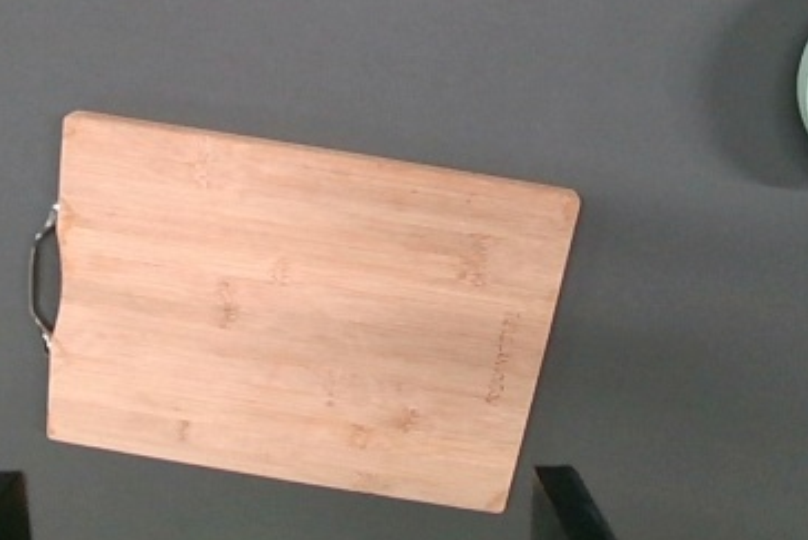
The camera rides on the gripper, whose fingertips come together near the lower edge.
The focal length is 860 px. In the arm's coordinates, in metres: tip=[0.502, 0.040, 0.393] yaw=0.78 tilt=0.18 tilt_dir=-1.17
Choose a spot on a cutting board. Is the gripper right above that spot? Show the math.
Cutting board: at (309, 310)
Spot straight below the gripper: (362, 135)
Error right in the picture ≈ -0.036 m
Error up in the picture ≈ -0.115 m
Picture right, in the arm's axes = (cos(yaw), sin(yaw)) = (cos(0.78), sin(0.78)) = (0.711, 0.703)
Picture up, in the arm's axes = (-sin(yaw), cos(yaw)) = (-0.703, 0.711)
Move = error right × picture right + error up × picture up = -0.036 × (0.711, 0.703) + (-0.115) × (-0.703, 0.711) = (0.055, -0.107) m
Goal = tip + move = (0.502, 0.040) + (0.055, -0.107) = (0.557, -0.067) m
Distance to move = √(0.055² + (-0.107)²) = 0.120 m
Lined up (within 0.02 m)? 0.120 ≥ 0.02, so no
